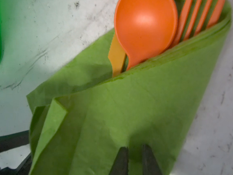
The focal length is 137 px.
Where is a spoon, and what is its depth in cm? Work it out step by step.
Pixel: (145, 20)
Edges: (115, 31), (177, 11)
Size in pixels = √((177 - 115)² + (31 - 11)²) = 65 px
True size ≈ 4.0 cm
Distance from the camera = focal length · true size / size in pixels = 137 · 4.0 / 65 = 8.4 cm
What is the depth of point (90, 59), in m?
0.12
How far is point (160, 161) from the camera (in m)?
0.09
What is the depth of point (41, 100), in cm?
15.0
